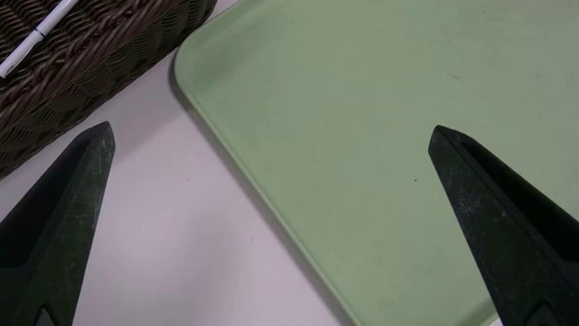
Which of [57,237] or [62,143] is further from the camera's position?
[62,143]

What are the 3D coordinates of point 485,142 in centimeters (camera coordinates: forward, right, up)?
(29.7, 12.8, 1.4)

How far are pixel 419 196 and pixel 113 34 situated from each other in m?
0.211

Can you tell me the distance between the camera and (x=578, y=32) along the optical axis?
31.6 centimetres

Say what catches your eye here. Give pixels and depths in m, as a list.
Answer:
- white pen [57, 12]: 0.309 m

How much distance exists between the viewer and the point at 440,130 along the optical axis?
12.1 cm

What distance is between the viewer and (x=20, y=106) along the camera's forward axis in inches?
8.06

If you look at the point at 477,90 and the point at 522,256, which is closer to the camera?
the point at 522,256

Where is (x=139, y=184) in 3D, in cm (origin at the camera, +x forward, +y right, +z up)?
(29.7, -10.8, -1.5)

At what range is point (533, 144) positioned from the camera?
0.969 ft

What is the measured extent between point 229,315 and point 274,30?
0.682 ft

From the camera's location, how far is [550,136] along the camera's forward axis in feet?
0.972

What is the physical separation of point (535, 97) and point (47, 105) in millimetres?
319

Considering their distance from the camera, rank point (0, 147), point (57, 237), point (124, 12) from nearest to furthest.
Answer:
point (57, 237)
point (124, 12)
point (0, 147)

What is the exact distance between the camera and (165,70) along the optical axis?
32.2 centimetres

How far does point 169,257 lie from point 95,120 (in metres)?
0.122

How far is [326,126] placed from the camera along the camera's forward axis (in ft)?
0.994

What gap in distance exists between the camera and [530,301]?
3.44 inches
